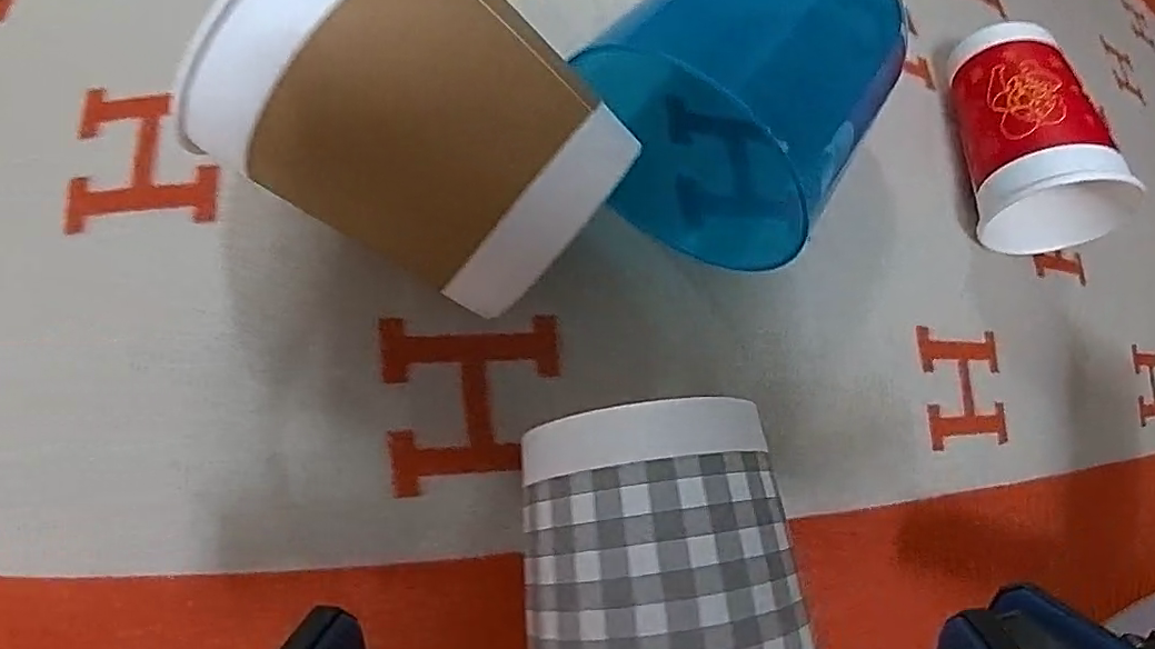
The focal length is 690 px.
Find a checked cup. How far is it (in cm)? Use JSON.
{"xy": [674, 630], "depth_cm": 11.8}
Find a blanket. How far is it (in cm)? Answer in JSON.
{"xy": [89, 355], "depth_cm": 12.7}
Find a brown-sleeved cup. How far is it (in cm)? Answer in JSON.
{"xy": [392, 101], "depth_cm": 10.9}
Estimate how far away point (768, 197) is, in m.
0.155
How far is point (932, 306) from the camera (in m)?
0.231
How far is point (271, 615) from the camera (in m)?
0.142
